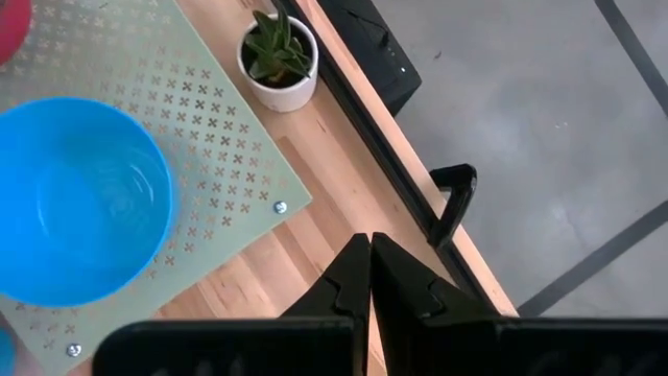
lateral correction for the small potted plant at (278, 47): Left: 6.8 cm
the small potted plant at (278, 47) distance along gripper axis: 23.9 cm
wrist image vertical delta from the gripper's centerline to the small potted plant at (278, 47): Up: 6.9 cm
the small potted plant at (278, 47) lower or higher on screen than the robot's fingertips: Higher
